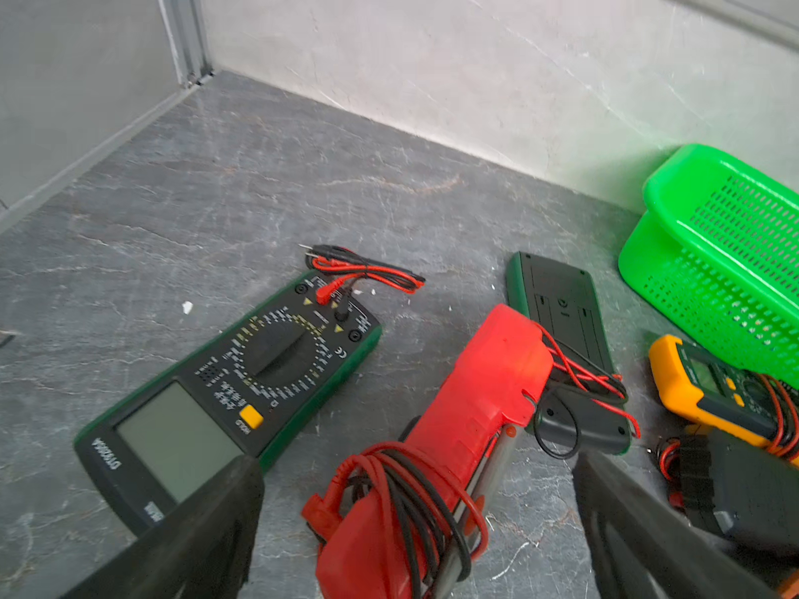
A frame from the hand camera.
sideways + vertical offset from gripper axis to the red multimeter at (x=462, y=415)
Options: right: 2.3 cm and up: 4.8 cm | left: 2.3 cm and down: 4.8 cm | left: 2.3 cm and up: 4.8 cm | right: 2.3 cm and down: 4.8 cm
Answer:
right: 2.3 cm and down: 4.8 cm
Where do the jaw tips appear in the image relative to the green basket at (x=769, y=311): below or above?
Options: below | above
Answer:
below
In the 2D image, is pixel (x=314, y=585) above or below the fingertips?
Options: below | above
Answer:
below
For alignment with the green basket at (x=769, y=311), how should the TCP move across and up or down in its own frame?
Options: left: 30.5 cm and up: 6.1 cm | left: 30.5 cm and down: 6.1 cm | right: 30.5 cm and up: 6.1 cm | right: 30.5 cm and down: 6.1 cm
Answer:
right: 30.5 cm and down: 6.1 cm
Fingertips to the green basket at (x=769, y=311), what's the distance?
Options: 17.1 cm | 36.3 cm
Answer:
36.3 cm
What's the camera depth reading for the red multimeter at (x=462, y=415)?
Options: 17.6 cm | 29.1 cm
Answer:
17.6 cm
